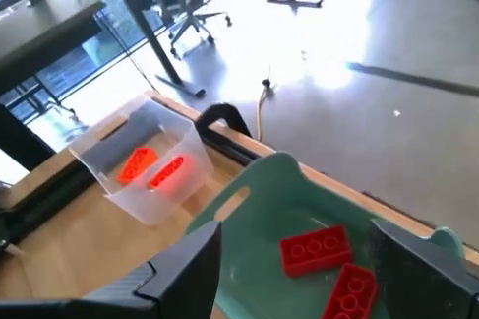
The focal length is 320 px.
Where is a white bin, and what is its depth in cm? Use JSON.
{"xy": [157, 129], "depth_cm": 57.4}
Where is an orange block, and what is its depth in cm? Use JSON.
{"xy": [142, 159], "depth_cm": 50.9}
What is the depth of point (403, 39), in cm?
206.9
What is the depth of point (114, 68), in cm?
325.5
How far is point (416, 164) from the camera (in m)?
1.374
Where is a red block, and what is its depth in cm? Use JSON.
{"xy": [350, 304], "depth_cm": 26.8}
